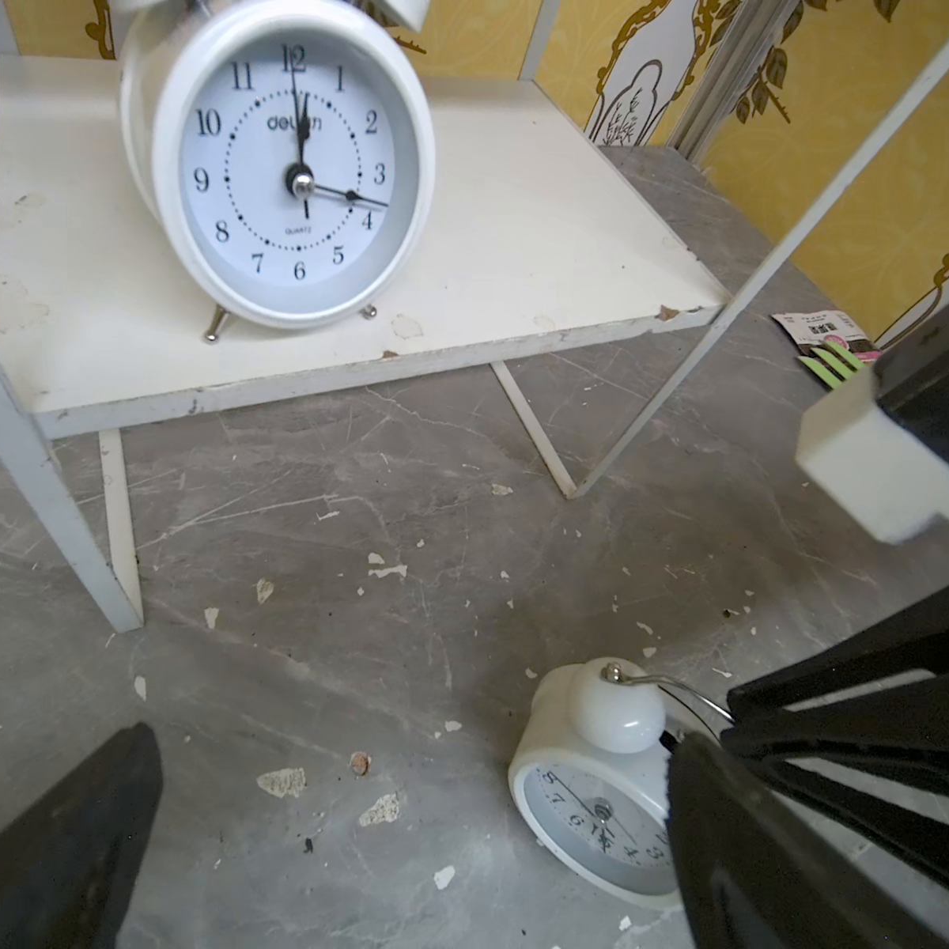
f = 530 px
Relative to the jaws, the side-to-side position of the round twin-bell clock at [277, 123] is 3.1 centimetres to the left.
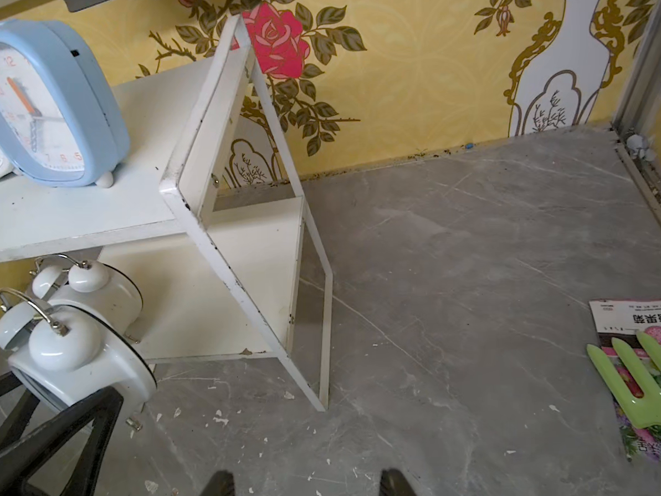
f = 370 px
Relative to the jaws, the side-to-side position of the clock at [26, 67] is 16.6 centimetres to the left.
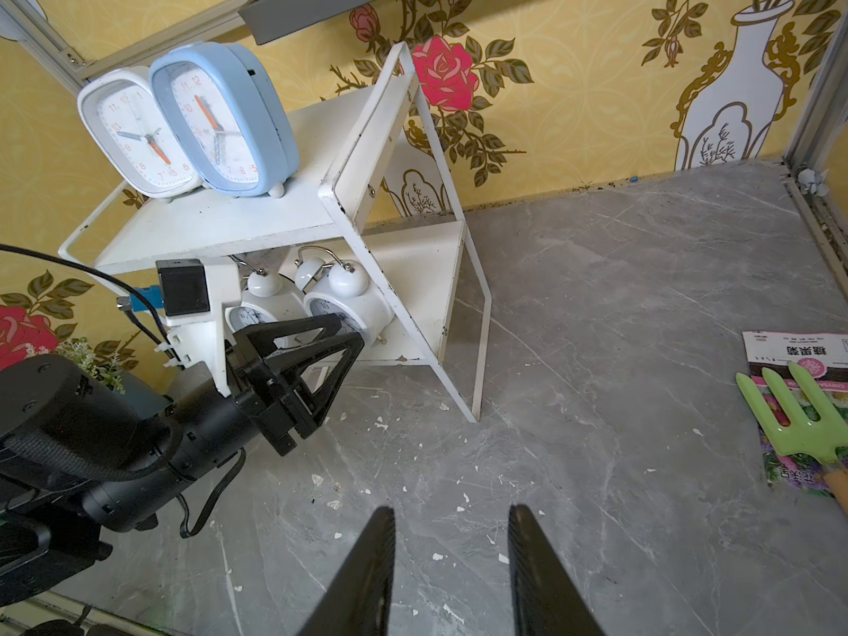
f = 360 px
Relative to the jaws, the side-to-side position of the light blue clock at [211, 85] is 16.3 centimetres to the left.
